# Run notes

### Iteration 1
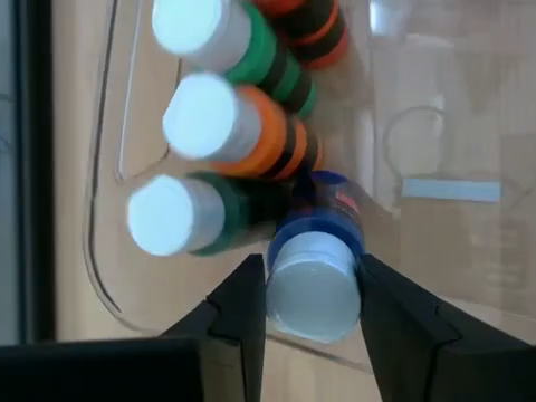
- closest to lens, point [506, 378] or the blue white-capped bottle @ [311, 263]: Point [506, 378].
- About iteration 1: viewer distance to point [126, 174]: 23.8 cm.

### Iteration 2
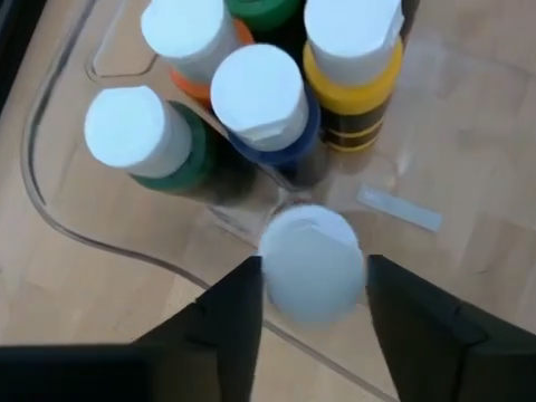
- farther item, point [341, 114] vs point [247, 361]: Point [341, 114].
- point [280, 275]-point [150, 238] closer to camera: Point [280, 275].
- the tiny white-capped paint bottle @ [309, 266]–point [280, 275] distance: 0.8 cm.
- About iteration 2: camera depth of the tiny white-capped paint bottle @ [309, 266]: 9.5 cm.
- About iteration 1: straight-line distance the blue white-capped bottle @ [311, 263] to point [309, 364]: 12.8 cm.
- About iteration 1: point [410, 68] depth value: 17.1 cm.
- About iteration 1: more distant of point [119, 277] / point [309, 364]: Point [119, 277].
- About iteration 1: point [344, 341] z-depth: 18.6 cm.
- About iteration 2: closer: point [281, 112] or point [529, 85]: Point [281, 112].
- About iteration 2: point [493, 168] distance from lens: 17.3 cm.
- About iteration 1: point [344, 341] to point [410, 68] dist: 14.1 cm.
